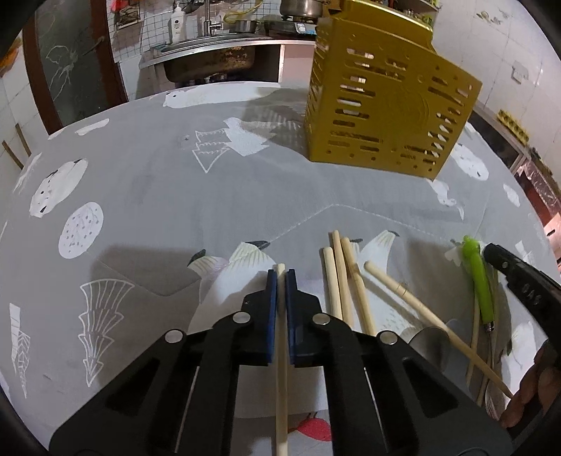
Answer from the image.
Subtracting the depth of the spot at 155,338 from that of the spot at 281,161 gives 8.8 cm.
Subtracting the depth of the spot at 301,332 from that of the spot at 447,205 gives 10.4 cm.
Subtracting the depth of the spot at 398,360 from that of the spot at 330,155 gives 13.6 cm.
The depth at the spot at 210,154 is 18.4 cm.
The real-world distance between the spot at 330,155 and the spot at 155,338 is approximately 19.5 cm.
